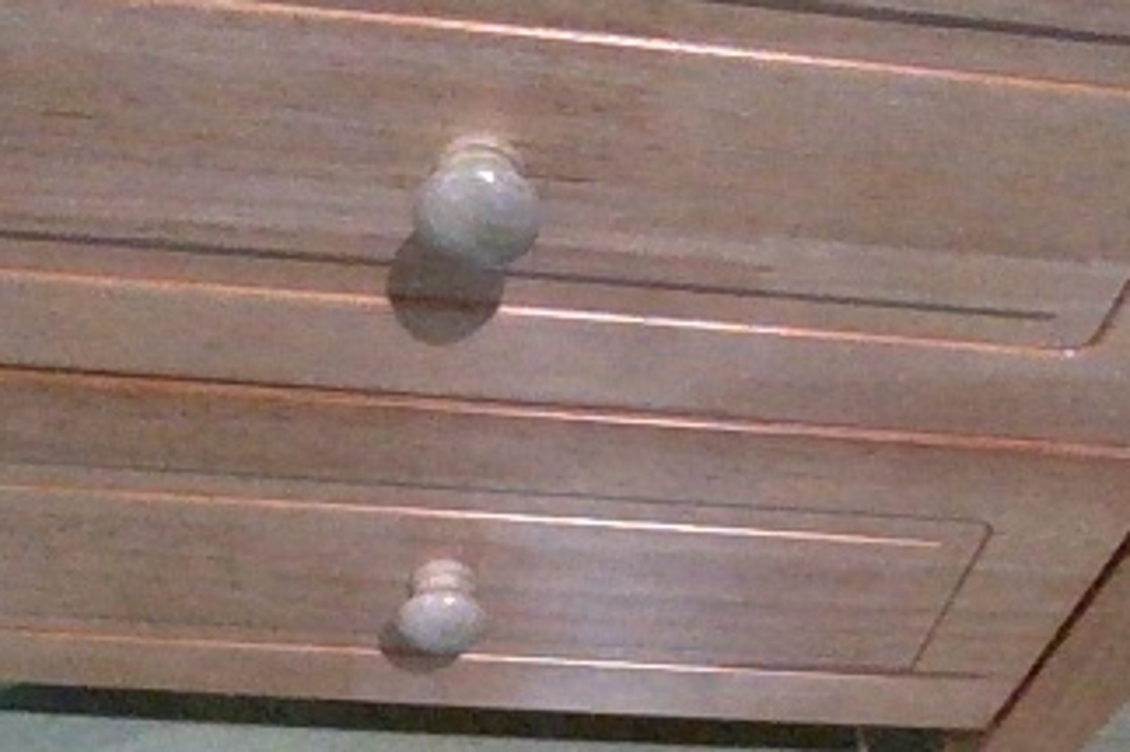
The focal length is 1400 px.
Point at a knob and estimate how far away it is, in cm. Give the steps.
Pixel: (474, 201)
Edges: (477, 141), (477, 264)
Apparent span = 264 - 141 = 123 px
Actual span ≈ 2.3 cm
Distance = focal length · actual span / apparent span = 1400 · 2.3 / 123 = 26.2 cm
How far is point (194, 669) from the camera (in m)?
0.429
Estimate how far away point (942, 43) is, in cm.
25.2
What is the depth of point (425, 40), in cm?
24.9
